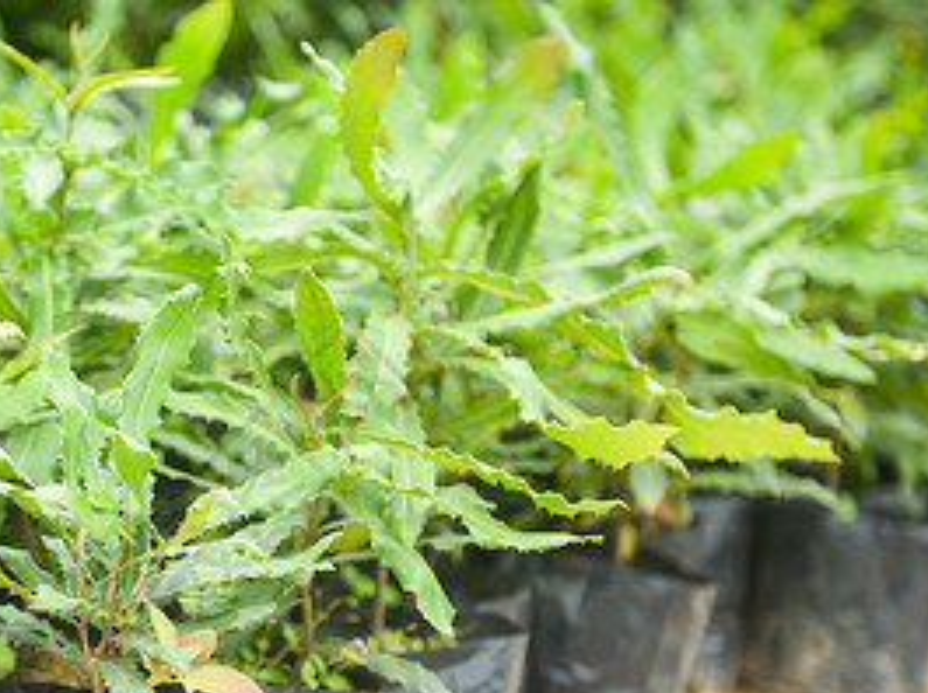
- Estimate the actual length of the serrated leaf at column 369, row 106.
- around 7.7 cm
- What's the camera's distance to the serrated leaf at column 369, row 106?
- around 88.6 cm
